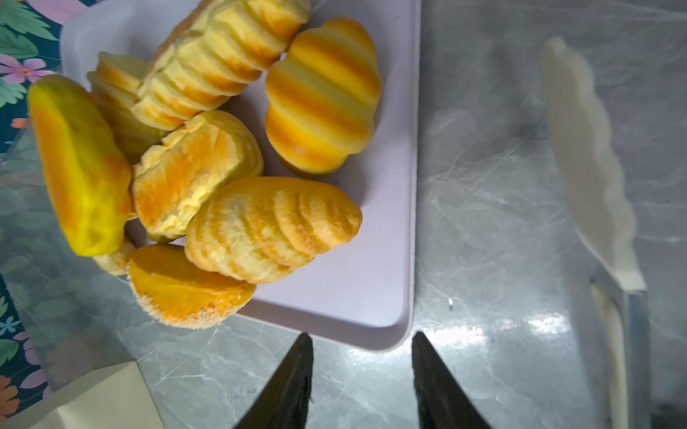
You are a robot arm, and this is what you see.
Relative to the photo, should the ridged croissant at (268, 222) be pushed down or up so it arrives at the yellow pastry at (323, 87)?
Up
Assess: is the ridged croissant at (268, 222) too wide for a finger spread of 0.03 meters?
Yes
Is the yellow pastry at (323, 87) too wide to go between the gripper's fingers at their full opening of 0.13 meters?
No
